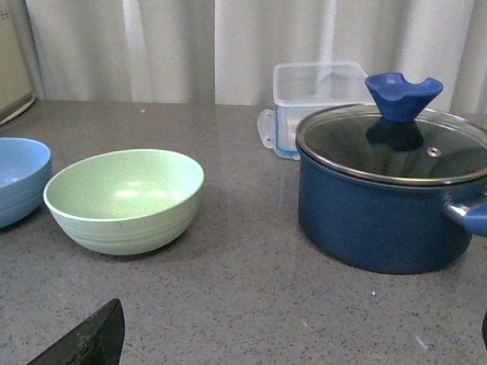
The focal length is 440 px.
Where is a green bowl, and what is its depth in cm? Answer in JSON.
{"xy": [123, 203], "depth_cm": 43.0}
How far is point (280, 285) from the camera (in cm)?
34.2
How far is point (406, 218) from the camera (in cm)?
31.7
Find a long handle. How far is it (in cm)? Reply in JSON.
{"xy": [486, 218], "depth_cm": 28.5}
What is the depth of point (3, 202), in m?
0.373
